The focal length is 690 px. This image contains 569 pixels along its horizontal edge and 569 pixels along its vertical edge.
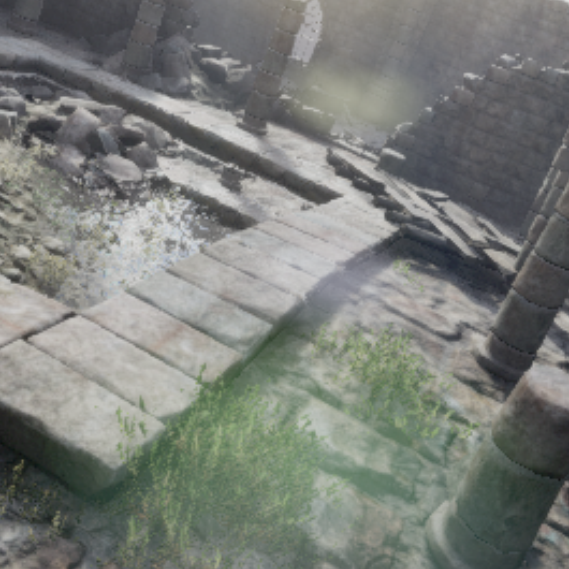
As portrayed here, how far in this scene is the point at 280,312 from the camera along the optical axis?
22.3 ft

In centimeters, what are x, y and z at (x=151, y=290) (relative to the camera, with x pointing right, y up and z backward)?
(-118, -1, -642)

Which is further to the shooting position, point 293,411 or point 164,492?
point 293,411

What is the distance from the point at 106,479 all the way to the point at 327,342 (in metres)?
3.29

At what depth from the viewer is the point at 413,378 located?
707 centimetres

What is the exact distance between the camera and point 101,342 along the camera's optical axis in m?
5.47

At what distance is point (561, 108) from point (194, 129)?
912 centimetres

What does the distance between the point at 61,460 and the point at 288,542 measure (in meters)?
1.50

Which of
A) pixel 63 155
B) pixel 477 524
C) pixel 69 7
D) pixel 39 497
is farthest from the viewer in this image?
pixel 69 7

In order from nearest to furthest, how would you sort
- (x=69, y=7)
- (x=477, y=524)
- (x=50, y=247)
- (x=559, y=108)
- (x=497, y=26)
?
(x=477, y=524) → (x=50, y=247) → (x=559, y=108) → (x=69, y=7) → (x=497, y=26)

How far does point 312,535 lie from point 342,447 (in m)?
1.06

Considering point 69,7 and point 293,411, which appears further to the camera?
point 69,7

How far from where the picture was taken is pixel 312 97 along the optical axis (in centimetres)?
2366

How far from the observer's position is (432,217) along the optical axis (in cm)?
1218

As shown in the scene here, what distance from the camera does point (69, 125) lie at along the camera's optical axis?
10689 millimetres

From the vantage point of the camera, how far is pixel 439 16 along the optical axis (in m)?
25.3

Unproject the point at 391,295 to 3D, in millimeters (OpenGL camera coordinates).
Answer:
(1448, -85, -9128)

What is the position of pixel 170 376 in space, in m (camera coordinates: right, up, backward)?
(-0.82, -0.64, -5.38)

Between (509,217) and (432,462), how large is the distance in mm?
12277

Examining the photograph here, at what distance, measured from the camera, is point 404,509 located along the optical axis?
5507mm

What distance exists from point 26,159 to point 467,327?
6341 millimetres

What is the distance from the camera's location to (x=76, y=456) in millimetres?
4454

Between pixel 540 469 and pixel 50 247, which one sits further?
pixel 50 247
